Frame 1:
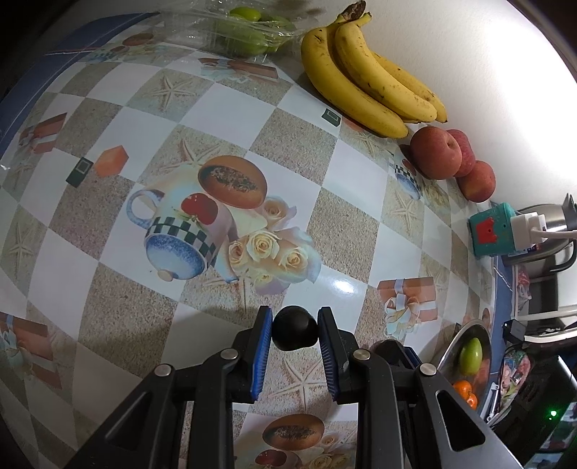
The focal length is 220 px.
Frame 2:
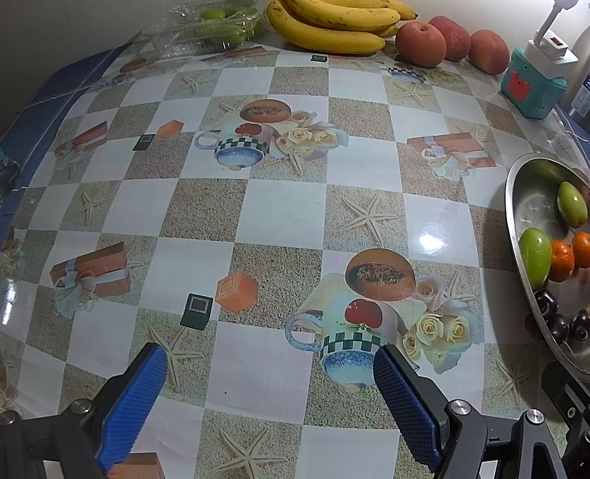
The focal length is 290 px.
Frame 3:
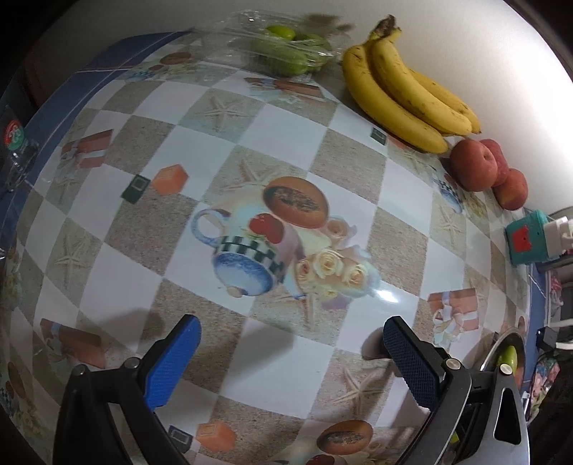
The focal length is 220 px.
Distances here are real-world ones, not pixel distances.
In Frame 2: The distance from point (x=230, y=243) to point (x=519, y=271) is 22.3 cm.
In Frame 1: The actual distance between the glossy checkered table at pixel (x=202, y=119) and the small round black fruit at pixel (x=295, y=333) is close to 17.4 cm.
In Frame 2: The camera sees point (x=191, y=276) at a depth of 20.7 cm.
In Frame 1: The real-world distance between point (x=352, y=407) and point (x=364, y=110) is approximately 29.2 cm.
